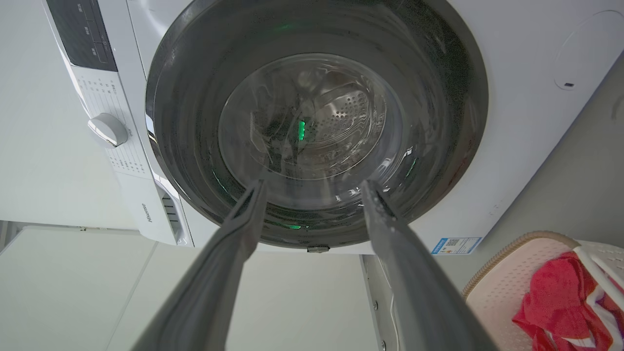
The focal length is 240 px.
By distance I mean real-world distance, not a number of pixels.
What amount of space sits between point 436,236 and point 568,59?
40.4 cm

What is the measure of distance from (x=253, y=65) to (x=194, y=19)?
7.7 centimetres

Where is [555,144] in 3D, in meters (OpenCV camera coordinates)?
(0.475, -0.056, 0.441)

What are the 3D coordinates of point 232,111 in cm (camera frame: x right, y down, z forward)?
(-11.4, -9.2, 36.1)

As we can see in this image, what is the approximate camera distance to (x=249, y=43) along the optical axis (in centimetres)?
27.8

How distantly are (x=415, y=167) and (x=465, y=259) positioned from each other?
42.9 centimetres

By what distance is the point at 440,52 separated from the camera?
28.7cm

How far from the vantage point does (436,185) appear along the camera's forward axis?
40.9 centimetres

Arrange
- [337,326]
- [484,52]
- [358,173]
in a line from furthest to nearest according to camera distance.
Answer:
[337,326] > [358,173] > [484,52]

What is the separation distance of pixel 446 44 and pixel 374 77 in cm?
9.2

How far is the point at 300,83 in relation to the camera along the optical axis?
0.37 meters

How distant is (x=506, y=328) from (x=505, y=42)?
21.36 inches

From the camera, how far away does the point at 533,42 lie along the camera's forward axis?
1.084ft

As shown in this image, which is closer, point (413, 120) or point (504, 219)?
point (413, 120)

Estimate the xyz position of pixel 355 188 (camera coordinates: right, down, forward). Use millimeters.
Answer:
(92, 30, 479)

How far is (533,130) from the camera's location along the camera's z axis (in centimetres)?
41.7

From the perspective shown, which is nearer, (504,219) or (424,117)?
(424,117)

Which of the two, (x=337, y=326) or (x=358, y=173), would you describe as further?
(x=337, y=326)

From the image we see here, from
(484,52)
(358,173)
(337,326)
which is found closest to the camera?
(484,52)

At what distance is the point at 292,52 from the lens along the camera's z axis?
30.0cm

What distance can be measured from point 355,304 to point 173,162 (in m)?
1.28

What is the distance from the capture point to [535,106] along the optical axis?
38.8cm

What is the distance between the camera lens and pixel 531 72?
0.35 metres
